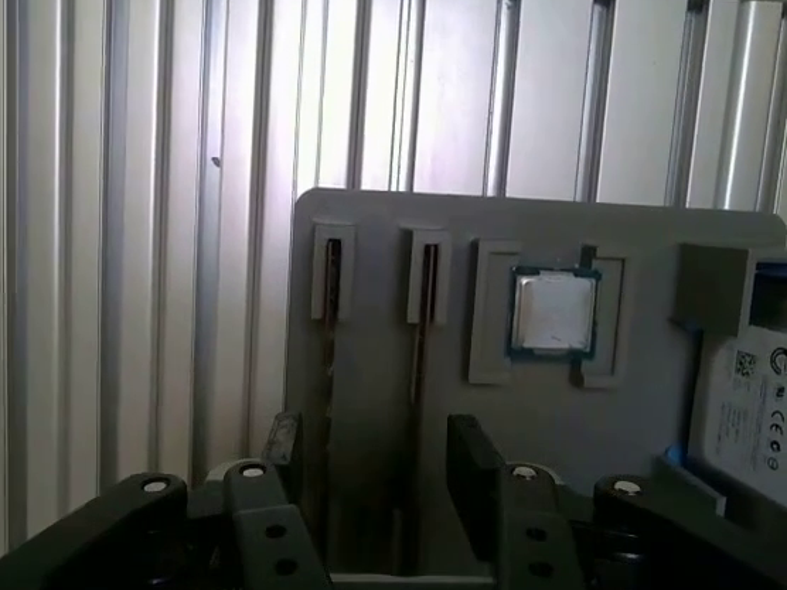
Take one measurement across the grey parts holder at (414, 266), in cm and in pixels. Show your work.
Actual span: about 17.0 cm
Edges: (288, 377), (688, 398)
Apparent span = sqrt((688 - 288)^2 + (398 - 377)^2) = 401 px
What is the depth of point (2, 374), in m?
0.238
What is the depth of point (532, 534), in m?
0.087
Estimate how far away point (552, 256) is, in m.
0.226
